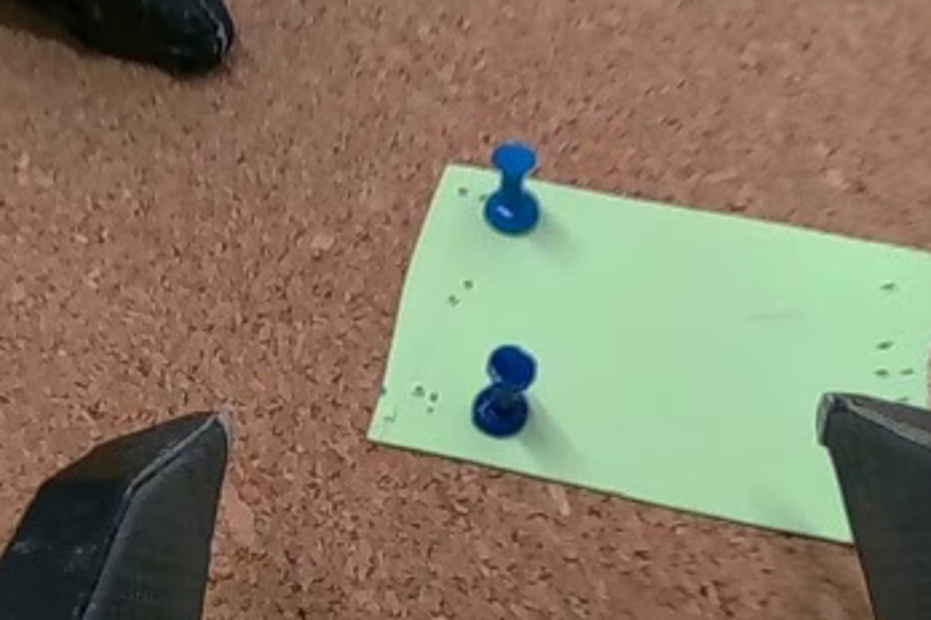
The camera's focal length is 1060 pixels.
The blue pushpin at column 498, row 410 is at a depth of 14 cm.
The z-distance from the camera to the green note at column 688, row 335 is 15 cm.
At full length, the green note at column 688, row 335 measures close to 8 cm.
